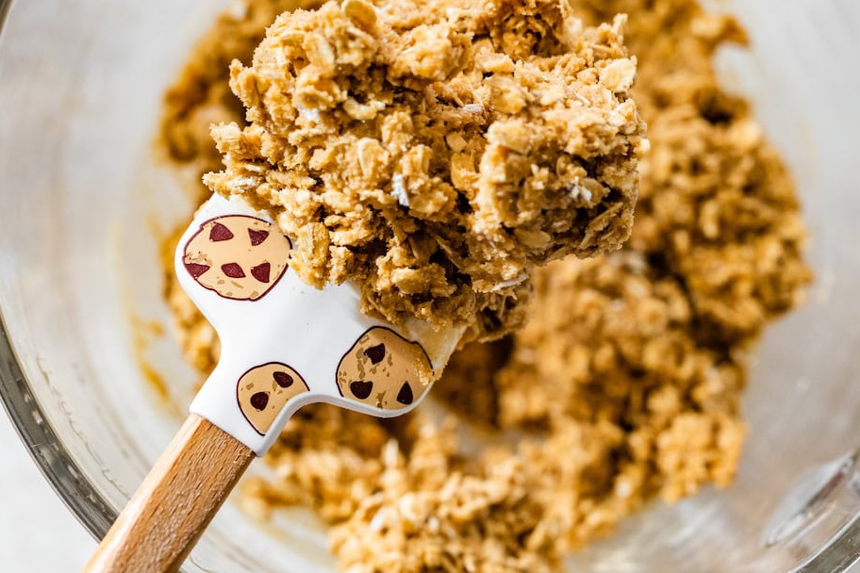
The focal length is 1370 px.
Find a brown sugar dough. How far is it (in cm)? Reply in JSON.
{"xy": [438, 145], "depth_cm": 27.6}
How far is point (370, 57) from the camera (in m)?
0.27
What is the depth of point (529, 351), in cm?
39.4
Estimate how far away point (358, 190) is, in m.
0.27
